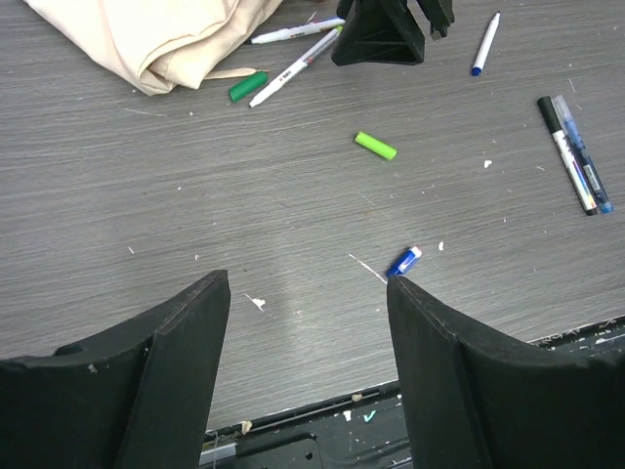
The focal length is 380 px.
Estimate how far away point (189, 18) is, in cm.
31.9
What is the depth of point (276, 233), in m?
0.360
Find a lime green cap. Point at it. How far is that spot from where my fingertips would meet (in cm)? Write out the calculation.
Where the fingertips would meet: pixel (306, 279), depth: about 14.9 cm
Lime green cap: pixel (378, 147), depth: about 37.6 cm
Ahead = object depth - fingertip depth = 37.6 - 14.9 = 22.7 cm
Right of the fingertips: about 6.7 cm
Down from the fingertips: about -10.5 cm
Straight-line distance = sqrt(ahead^2 + right^2 + down^2) = sqrt(22.7^2 + 6.7^2 + (-10.5)^2) = 25.9 cm
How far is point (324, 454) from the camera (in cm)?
34.1
